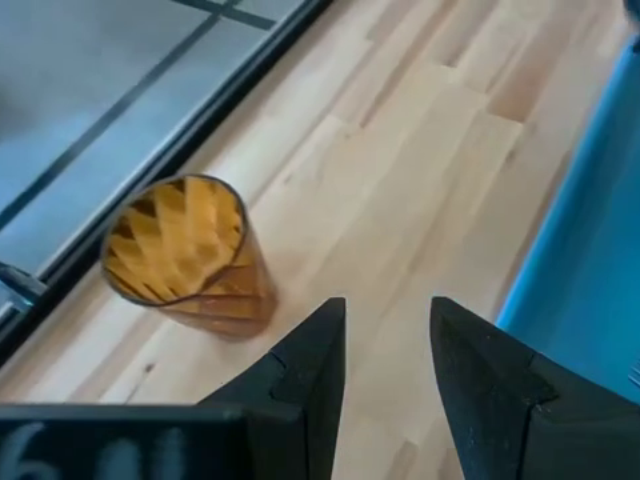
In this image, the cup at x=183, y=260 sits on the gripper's left.
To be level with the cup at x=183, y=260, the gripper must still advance 0.205 m.
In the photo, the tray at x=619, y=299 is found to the right of the gripper.
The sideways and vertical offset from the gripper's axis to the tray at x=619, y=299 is 0.185 m to the right and 0.091 m down.
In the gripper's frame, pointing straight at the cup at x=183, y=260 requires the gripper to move down.
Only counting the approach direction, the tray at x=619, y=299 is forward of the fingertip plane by 0.188 m.
